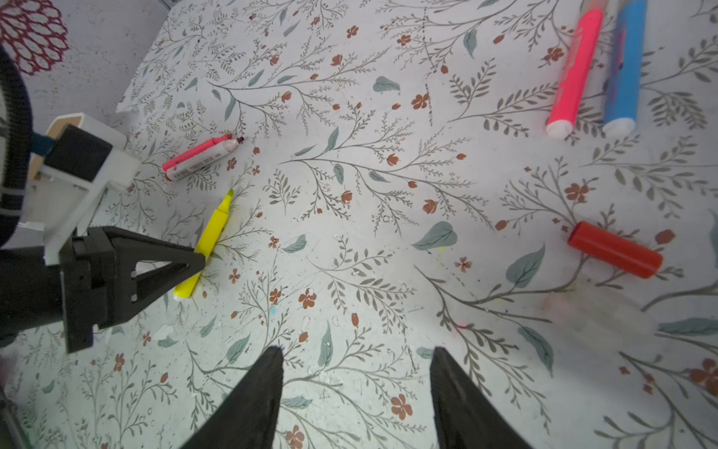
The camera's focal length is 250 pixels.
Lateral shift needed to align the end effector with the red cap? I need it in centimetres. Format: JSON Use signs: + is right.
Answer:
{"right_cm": 14.7}
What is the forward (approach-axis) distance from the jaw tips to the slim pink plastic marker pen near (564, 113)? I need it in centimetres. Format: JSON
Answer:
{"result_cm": 12.5}
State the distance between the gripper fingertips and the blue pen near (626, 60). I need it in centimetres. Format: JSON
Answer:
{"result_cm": 25.5}
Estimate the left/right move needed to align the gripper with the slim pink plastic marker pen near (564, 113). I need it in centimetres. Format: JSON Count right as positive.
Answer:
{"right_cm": 14.9}
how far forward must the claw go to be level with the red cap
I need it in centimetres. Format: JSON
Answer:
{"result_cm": 6.0}
